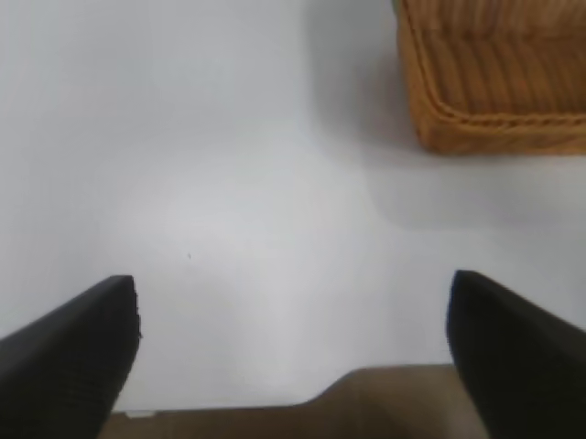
The spot at (x=537, y=190) or the spot at (x=146, y=277), farther from camera?
The spot at (x=537, y=190).
Which would the camera see as farther away: the spot at (x=74, y=240) or the spot at (x=208, y=64)?
The spot at (x=208, y=64).
Of the two, the spot at (x=228, y=347) and the spot at (x=321, y=94), which is closest to the camera?
The spot at (x=228, y=347).
Estimate depth: the spot at (x=477, y=206). In mm, please. Roughly is fine. Don't use digits.
Four hundred one millimetres.
Compute the norm of the vector from the spot at (x=208, y=64) to the spot at (x=321, y=94). In mm, please. Roughly is fine. Don't use digits.
One hundred eleven millimetres.
